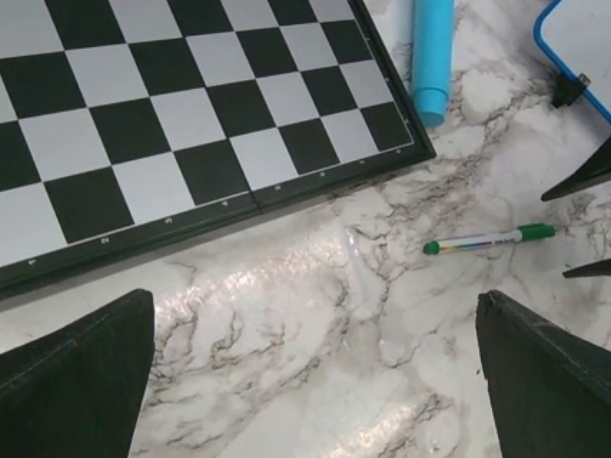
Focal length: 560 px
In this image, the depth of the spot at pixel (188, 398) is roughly 313 millimeters.
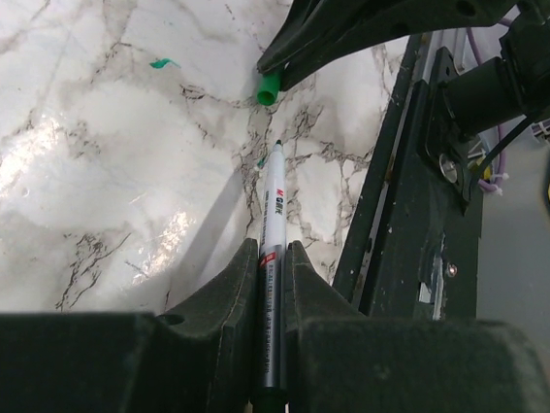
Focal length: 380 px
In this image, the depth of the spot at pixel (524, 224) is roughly 460 millimeters.
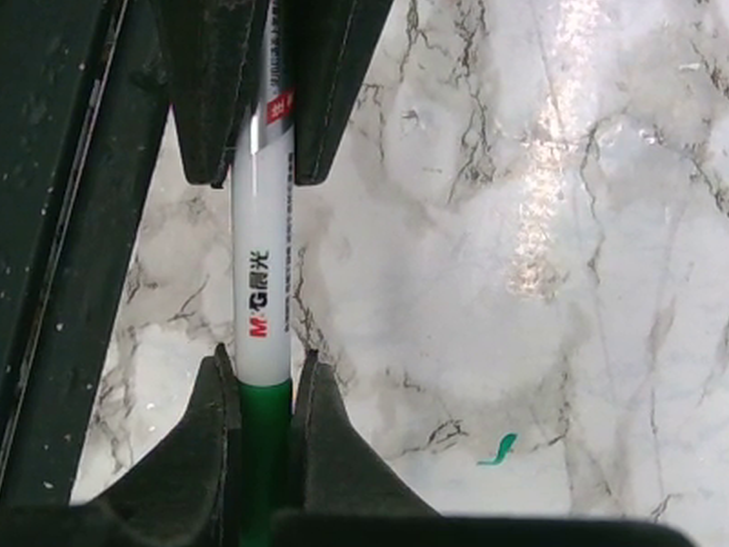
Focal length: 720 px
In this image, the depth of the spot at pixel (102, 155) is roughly 261 millimeters.
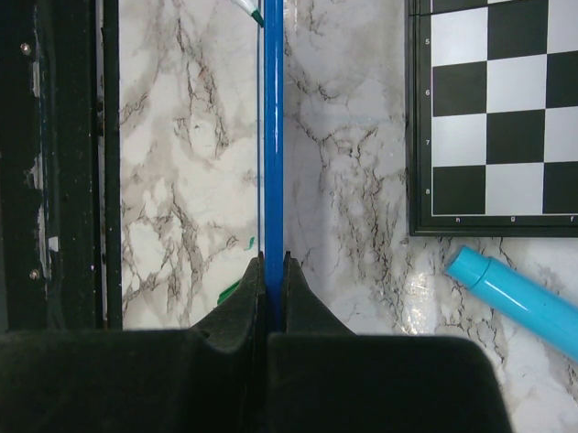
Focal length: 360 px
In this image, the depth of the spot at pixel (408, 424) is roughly 30 millimeters.
